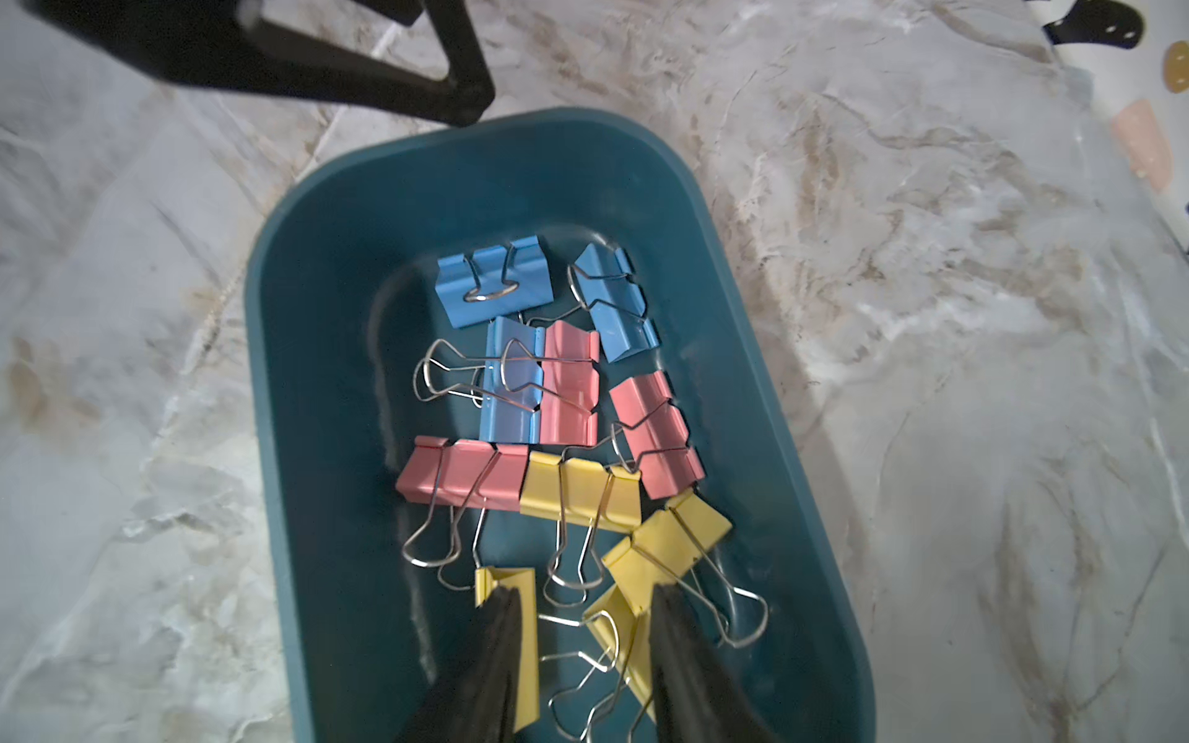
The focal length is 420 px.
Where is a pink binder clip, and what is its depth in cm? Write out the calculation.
Pixel: (567, 419)
Edge pixels: (568, 444), (571, 325)
Apparent size = sqrt((571 - 568)^2 + (444 - 325)^2) = 119 px
Actual size ≈ 5.2 cm
Distance from the camera = focal length * actual size / apparent size = 420 * 5.2 / 119 = 18.4 cm
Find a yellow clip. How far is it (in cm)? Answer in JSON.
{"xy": [584, 473], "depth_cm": 18.5}
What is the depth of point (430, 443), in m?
0.19
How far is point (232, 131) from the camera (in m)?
0.22
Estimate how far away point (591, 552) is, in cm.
18.8
